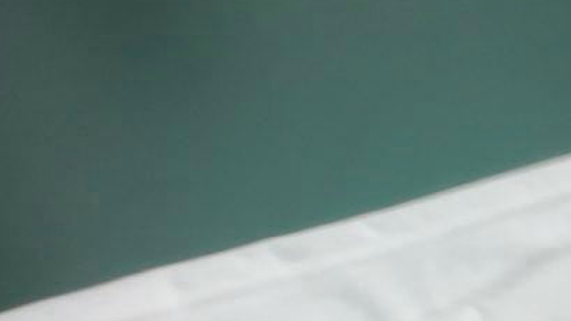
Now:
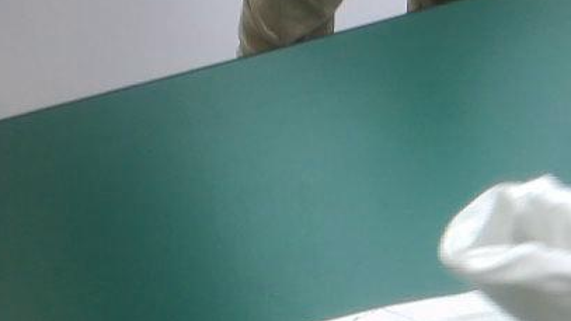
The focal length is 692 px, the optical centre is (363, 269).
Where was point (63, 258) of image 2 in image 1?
out of view
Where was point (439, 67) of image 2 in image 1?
out of view
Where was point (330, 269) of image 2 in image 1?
out of view
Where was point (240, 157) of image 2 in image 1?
out of view
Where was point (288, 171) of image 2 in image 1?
out of view
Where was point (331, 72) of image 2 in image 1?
out of view
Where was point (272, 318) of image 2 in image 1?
out of view
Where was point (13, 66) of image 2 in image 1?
out of view
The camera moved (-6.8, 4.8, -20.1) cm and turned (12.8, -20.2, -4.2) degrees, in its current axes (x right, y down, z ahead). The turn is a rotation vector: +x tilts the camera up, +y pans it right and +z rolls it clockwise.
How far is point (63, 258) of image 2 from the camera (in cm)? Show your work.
In image 1: out of view, so can't triangulate
Depth by eye ≈ 50.1 cm
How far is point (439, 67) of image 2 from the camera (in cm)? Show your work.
In image 1: out of view, so can't triangulate
Depth by eye ≈ 57.2 cm
